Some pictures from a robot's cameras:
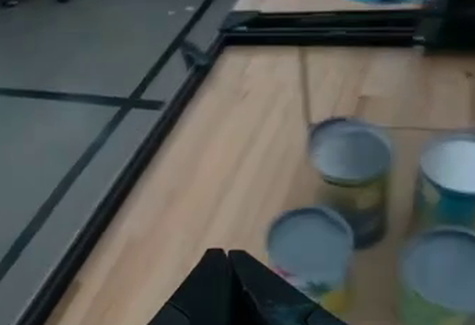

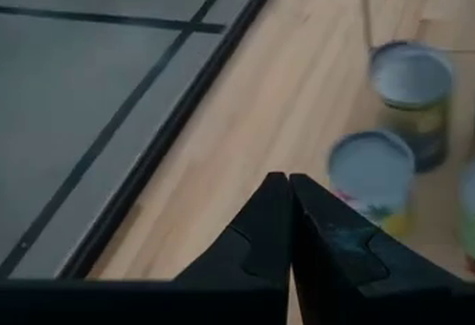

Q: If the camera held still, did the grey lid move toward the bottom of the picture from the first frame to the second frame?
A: no
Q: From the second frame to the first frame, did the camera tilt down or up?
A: up
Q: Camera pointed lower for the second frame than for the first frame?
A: yes
